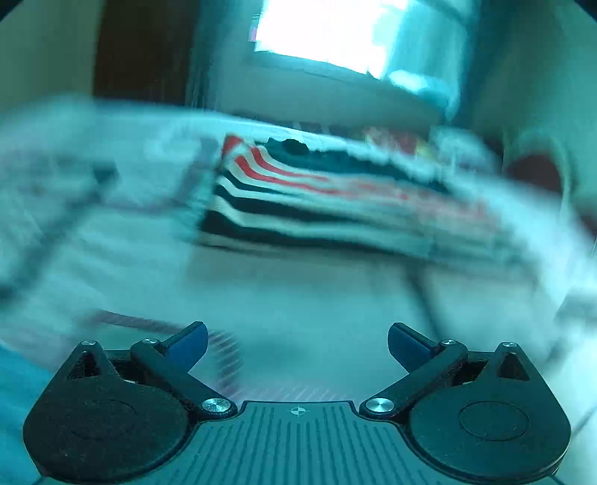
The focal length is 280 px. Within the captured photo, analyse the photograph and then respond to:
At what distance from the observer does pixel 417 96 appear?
1.725 meters

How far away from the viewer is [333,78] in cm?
162.9

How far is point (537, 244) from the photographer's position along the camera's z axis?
16.36 inches

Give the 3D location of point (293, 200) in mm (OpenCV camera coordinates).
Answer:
(-3, -61, 277)

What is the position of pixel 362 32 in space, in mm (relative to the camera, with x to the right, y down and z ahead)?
(475, -1662, 1493)

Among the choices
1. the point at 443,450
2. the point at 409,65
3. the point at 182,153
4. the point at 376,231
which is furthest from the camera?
the point at 409,65

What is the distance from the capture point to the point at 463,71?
1483 millimetres

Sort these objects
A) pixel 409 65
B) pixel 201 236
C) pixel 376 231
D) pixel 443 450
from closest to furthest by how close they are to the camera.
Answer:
pixel 443 450 → pixel 201 236 → pixel 376 231 → pixel 409 65

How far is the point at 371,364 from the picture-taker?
0.601ft

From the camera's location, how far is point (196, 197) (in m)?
0.282

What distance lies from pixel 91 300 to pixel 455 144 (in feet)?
6.494

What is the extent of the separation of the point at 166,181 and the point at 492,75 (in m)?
2.522

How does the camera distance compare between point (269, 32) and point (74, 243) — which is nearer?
point (74, 243)

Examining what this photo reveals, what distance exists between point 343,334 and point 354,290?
0.157 ft

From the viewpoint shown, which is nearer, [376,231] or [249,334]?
[249,334]

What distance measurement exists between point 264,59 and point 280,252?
6.005 ft

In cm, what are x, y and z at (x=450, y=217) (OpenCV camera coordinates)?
(21.8, -6.1, 35.1)

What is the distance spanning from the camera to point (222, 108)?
166.7 centimetres

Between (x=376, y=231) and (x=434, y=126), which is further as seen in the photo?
(x=434, y=126)

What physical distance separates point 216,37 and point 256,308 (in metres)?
1.842

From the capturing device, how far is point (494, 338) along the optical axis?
225mm

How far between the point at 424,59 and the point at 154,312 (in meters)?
2.564

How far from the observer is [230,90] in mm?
1599
